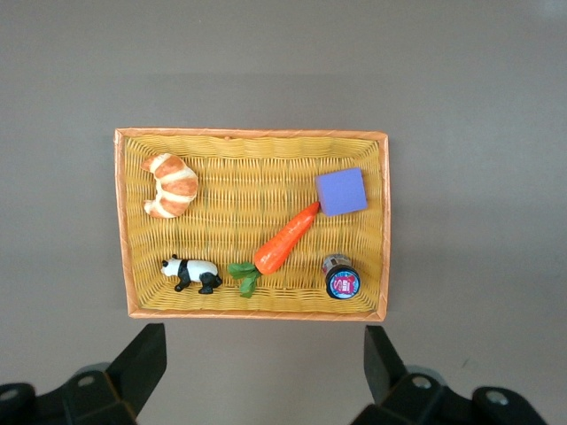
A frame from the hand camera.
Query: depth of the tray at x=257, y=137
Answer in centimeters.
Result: 49.6 cm
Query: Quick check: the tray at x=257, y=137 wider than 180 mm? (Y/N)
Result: Y
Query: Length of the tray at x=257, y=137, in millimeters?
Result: 399 mm
